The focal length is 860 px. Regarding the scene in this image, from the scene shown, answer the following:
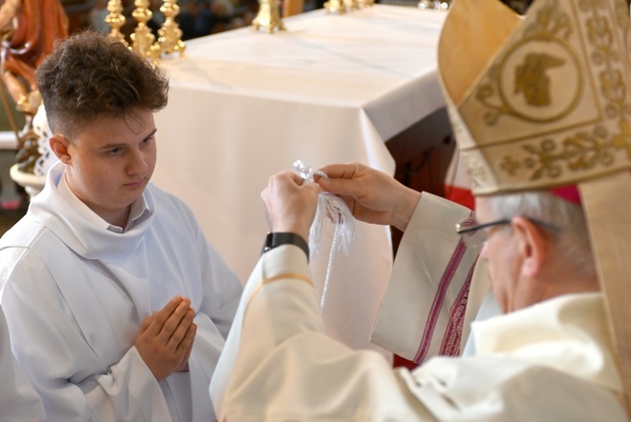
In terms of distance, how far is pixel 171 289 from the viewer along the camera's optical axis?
241 centimetres

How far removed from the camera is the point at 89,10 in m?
7.79

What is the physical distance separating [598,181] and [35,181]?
328 centimetres

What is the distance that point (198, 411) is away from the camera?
2.35 metres

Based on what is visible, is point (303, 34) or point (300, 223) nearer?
point (300, 223)

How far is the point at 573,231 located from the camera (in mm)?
1292

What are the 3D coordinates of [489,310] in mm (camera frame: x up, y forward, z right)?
(-230, 1988, 405)

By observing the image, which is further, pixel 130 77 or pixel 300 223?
pixel 130 77

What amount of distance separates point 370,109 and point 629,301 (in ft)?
6.49

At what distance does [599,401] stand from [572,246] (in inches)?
9.1

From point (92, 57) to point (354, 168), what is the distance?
731mm

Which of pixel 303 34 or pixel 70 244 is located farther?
pixel 303 34

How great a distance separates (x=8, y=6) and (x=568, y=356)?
4099mm

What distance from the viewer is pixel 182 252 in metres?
2.50

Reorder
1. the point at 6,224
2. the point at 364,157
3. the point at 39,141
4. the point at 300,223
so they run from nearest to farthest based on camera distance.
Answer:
the point at 300,223, the point at 364,157, the point at 39,141, the point at 6,224

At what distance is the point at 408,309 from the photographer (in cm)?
211

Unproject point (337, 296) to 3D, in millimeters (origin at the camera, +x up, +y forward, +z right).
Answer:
(-319, 3195, 82)

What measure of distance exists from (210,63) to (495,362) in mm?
2659

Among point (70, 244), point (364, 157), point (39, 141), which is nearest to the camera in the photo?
point (70, 244)

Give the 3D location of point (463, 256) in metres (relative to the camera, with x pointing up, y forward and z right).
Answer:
(-0.11, 2.12, 0.37)

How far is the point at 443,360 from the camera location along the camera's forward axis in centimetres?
137

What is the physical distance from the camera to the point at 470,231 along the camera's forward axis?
1.48m

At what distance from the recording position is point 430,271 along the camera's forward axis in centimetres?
215
